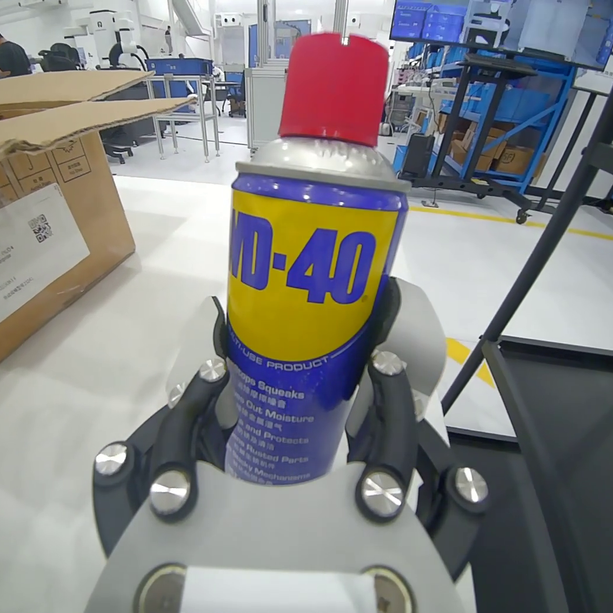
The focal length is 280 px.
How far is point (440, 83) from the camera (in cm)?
220.2
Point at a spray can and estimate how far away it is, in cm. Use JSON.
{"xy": [320, 207], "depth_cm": 7.6}
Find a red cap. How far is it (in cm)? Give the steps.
Position in the image: (336, 83)
Opposite edges: (329, 137), (341, 38)
Size in pixels = sqrt((341 - 329)^2 + (137 - 38)^2) = 100 px
Physical size ≈ 2.6 cm
Depth = focal length * physical size / size in pixels = 280 * 2.6 / 100 = 7.3 cm
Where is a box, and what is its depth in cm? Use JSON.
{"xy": [25, 223], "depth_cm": 21.8}
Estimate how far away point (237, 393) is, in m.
0.109
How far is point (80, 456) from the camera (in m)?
0.173
